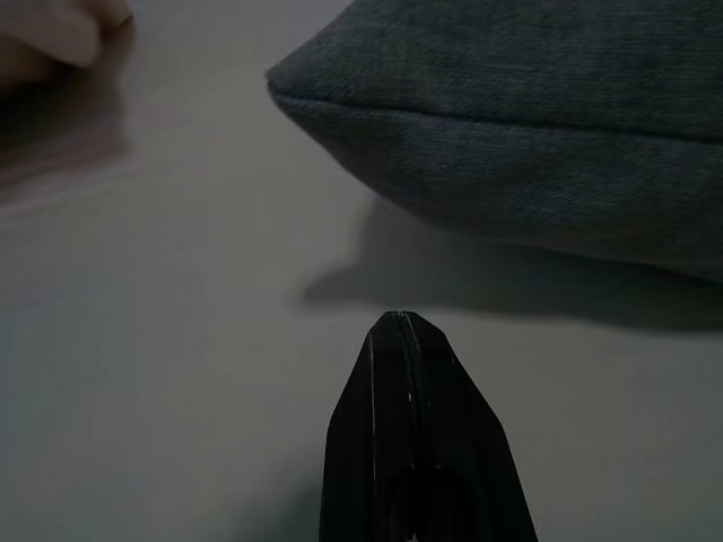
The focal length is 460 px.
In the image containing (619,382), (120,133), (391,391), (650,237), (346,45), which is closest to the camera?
(391,391)

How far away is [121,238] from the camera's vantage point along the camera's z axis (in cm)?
21.7

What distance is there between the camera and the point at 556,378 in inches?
5.96

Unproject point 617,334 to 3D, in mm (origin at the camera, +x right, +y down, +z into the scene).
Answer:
(91, 21, 158)

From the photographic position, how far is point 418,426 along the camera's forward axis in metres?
0.070

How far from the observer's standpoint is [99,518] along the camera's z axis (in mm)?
141

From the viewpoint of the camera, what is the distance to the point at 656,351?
15.3 cm

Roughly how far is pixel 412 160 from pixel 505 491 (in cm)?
7.4

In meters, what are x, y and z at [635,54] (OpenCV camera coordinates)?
(0.056, -0.045, 0.091)

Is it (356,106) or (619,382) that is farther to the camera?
(619,382)

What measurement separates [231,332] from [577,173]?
133 mm

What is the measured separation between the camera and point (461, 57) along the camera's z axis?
0.096m

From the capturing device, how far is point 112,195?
0.786 ft

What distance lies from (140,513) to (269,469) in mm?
41

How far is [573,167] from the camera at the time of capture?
10.6 centimetres

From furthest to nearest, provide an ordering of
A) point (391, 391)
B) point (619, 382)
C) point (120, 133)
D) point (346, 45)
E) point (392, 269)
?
point (120, 133) → point (392, 269) → point (619, 382) → point (346, 45) → point (391, 391)

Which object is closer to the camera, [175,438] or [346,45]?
[346,45]

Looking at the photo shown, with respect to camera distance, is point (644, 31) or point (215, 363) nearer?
point (644, 31)

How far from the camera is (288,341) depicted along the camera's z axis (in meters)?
0.173

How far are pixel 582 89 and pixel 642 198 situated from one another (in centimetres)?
3.2

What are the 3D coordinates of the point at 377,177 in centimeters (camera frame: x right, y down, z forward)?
(0.5, -2.5, 11.8)

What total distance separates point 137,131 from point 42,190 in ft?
0.204

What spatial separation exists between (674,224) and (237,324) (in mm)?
148
